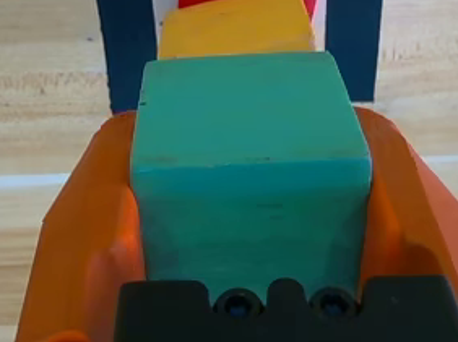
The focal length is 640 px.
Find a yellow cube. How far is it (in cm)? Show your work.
Position in the image: (260, 20)
Opposite edges: (163, 24), (307, 16)
Size in the image = √((307 − 163)² + (24 − 16)²) = 144 px
True size ≈ 3.7 cm
Distance = focal length × true size / size in the image = 640 × 3.7 / 144 = 16.4 cm
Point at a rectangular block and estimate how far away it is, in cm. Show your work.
Position in the image: (249, 148)
Opposite edges: (132, 181), (368, 169)
Size in the image = √((368 − 132)² + (181 − 169)²) = 236 px
True size ≈ 4.0 cm
Distance = focal length × true size / size in the image = 640 × 4.0 / 236 = 10.8 cm
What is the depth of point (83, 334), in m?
0.09
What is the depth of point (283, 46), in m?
0.15
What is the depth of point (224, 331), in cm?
7.4
